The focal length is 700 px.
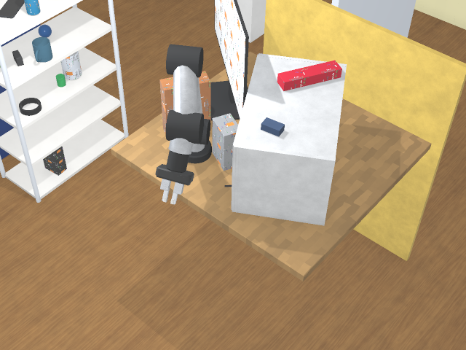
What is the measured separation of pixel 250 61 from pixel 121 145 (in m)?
0.67

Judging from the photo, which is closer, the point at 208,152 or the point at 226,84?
the point at 208,152

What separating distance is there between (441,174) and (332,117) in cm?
151.2

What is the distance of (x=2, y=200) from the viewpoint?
3272mm

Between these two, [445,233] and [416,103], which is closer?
[416,103]

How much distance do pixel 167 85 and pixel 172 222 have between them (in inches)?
39.94

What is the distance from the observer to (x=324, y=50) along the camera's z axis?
8.894 ft

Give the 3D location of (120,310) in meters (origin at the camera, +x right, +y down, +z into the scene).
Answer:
(-0.458, 0.550, 2.864)

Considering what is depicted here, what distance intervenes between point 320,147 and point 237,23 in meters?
0.48

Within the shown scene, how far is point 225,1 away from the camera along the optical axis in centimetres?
238.4

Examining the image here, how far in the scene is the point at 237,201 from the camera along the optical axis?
2.19 meters

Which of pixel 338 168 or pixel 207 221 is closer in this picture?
pixel 338 168

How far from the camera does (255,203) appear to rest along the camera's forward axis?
2184mm

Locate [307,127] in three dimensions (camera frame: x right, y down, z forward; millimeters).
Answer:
(222, -140, 2095)

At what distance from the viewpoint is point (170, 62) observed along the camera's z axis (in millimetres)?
1968

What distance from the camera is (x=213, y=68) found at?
4.01m

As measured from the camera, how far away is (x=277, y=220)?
7.244 ft
